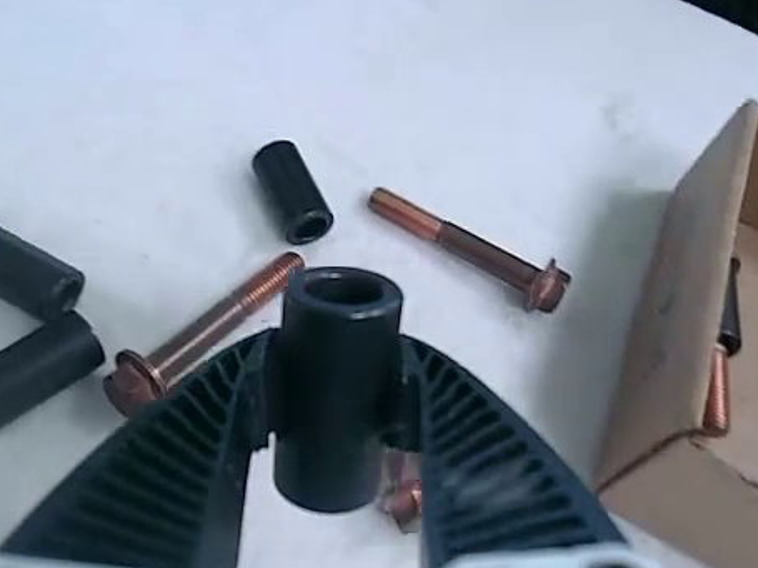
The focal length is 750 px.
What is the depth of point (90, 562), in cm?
8.0
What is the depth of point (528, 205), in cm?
29.6
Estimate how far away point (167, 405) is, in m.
0.108
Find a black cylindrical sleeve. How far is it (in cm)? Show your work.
Pixel: (337, 423)
Edges: (329, 512), (339, 268)
Apparent size = √((339 − 329)² + (512 − 268)²) = 244 px
Real size ≈ 4.2 cm
Distance from the camera = focal length × real size / apparent size = 750 × 4.2 / 244 = 12.9 cm
